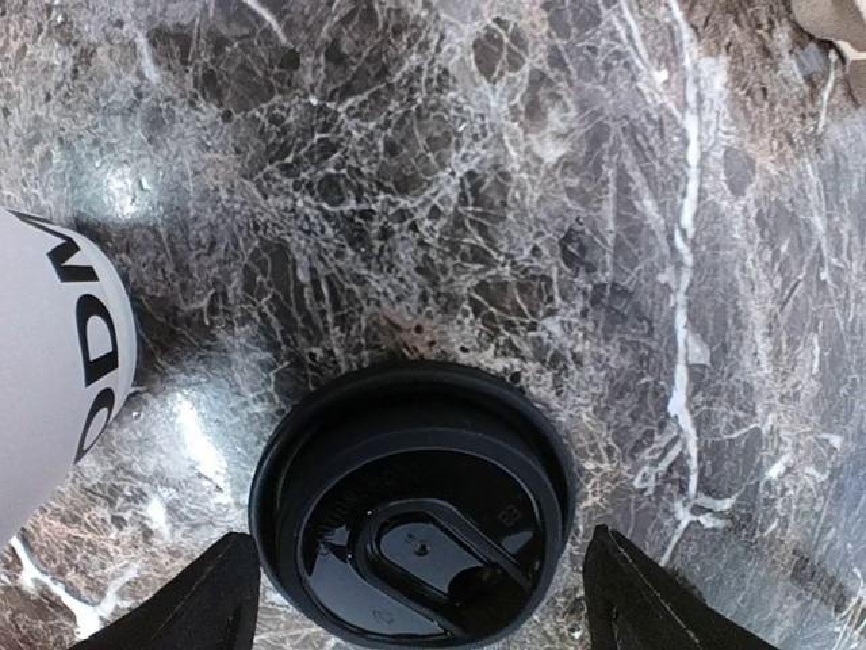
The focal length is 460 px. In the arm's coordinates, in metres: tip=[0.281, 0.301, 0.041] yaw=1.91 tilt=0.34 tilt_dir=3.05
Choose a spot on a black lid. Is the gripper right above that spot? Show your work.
Black lid: at (413, 494)
Going straight down, the gripper lands at: (414, 533)
Gap right in the image ~ 0.000 m
Gap up in the image ~ 0.011 m
Image right, in the arm's axes = (cos(yaw), sin(yaw)) = (cos(1.91), sin(1.91)) = (-0.333, 0.943)
Image up, in the arm's axes = (-sin(yaw), cos(yaw)) = (-0.943, -0.333)
Move = gap right * image right + gap up * image up = 0.000 * (-0.333, 0.943) + 0.011 * (-0.943, -0.333) = (-0.010, -0.004) m
Target = tip + move = (0.281, 0.301) + (-0.010, -0.004) = (0.271, 0.297) m
Length of the move = sqrt((-0.010)**2 + (-0.004)**2) = 0.011 m
Lined up (within 0.02 m)? 0.011 < 0.02, so yes
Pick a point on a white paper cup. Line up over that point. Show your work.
White paper cup: at (68, 325)
Going straight down, the gripper lands at: (414, 533)
Gap right in the image ~ -0.067 m
Gap up in the image ~ 0.054 m
Image right, in the arm's axes = (cos(yaw), sin(yaw)) = (cos(1.91), sin(1.91)) = (-0.333, 0.943)
Image up, in the arm's axes = (-sin(yaw), cos(yaw)) = (-0.943, -0.333)
Move = gap right * image right + gap up * image up = -0.067 * (-0.333, 0.943) + 0.054 * (-0.943, -0.333) = (-0.029, -0.081) m
Target = tip + move = (0.281, 0.301) + (-0.029, -0.081) = (0.252, 0.220) m
Length of the move = sqrt((-0.029)**2 + (-0.081)**2) = 0.086 m
Lined up already (within 0.02 m)? 0.086 >= 0.02, so no
